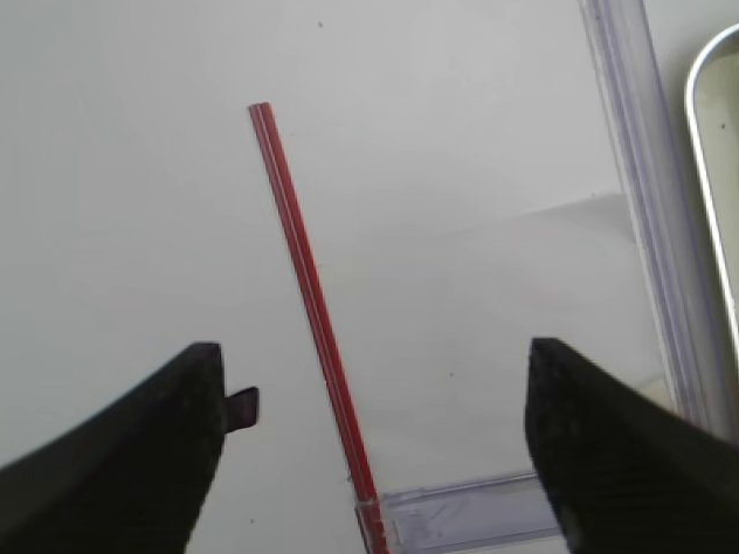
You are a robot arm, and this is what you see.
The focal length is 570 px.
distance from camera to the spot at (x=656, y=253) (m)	0.268
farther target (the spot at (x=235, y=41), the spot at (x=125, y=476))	spot at (x=235, y=41)
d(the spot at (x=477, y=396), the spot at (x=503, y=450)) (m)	0.031
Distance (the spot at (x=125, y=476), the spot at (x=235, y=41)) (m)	0.242
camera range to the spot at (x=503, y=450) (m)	0.297
